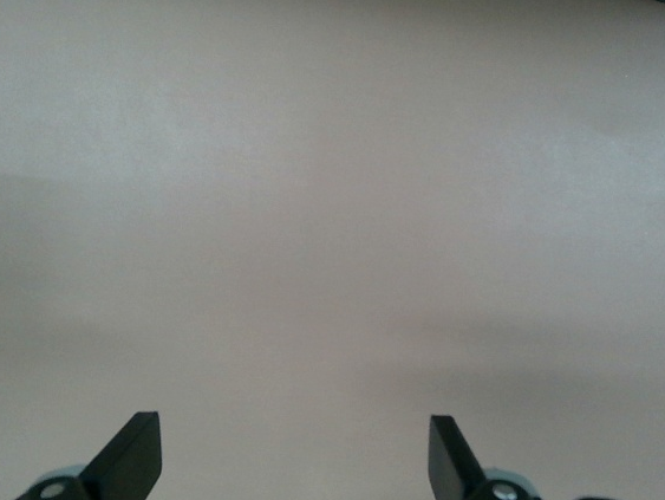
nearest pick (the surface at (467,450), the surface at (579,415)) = The surface at (467,450)
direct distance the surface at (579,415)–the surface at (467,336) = 18cm
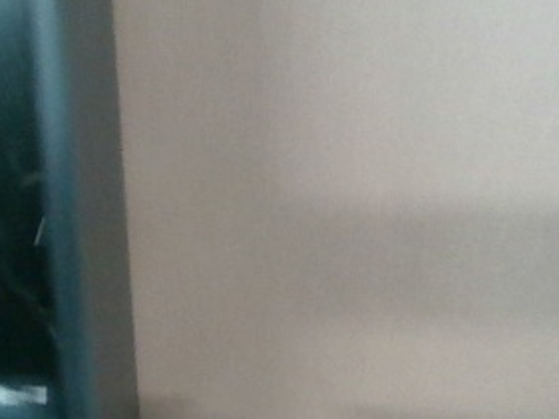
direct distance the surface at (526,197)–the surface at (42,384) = 13cm
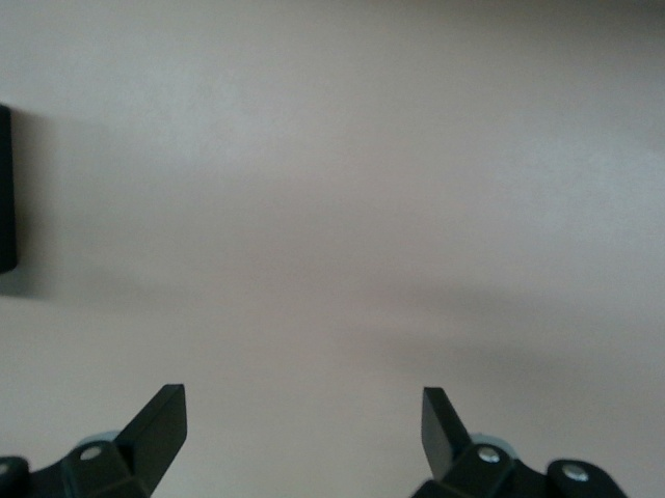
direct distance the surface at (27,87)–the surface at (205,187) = 26cm
